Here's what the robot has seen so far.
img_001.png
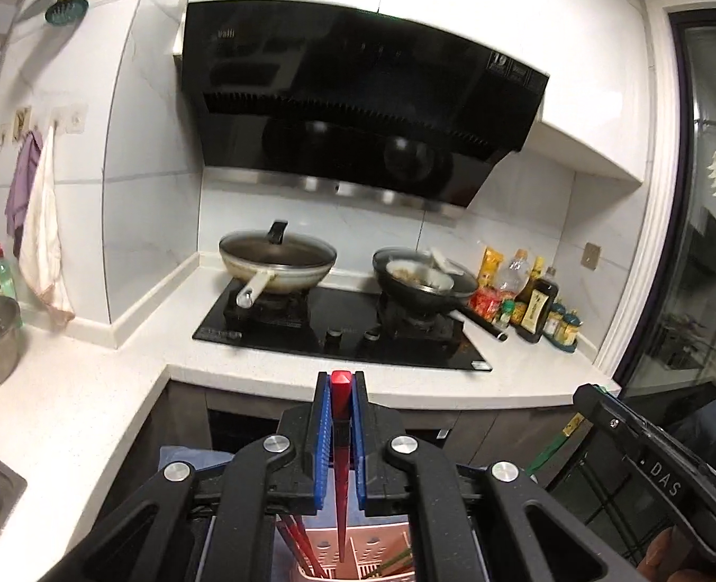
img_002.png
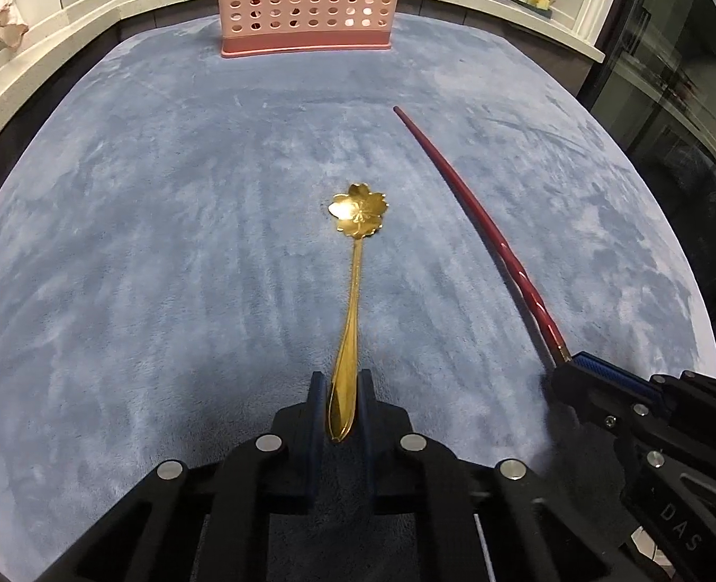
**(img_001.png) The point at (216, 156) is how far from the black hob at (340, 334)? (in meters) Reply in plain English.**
The Euclidean distance from the black hob at (340, 334) to the point at (216, 156) measures 0.664 metres.

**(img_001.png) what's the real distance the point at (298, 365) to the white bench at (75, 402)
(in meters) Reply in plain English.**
In the real scene, the point at (298, 365) and the white bench at (75, 402) are separated by 0.470 metres, point to point.

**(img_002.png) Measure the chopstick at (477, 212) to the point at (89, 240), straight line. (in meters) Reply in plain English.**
Straight-line distance, the chopstick at (477, 212) to the point at (89, 240): 0.224 metres.

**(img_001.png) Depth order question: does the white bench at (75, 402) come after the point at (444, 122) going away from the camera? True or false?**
False.

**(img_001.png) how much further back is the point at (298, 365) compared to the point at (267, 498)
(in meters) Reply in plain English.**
Subtracting the depth of the point at (267, 498) from that of the point at (298, 365) gives 0.616 metres.

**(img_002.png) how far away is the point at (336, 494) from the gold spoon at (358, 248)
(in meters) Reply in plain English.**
The segment joining the gold spoon at (358, 248) and the point at (336, 494) has a length of 0.109 metres.

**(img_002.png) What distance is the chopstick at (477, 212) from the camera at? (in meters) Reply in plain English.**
From the lens, the chopstick at (477, 212) is about 0.175 metres away.

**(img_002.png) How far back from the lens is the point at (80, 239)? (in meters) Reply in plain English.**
The point at (80, 239) lies at roughly 0.136 metres from the camera.

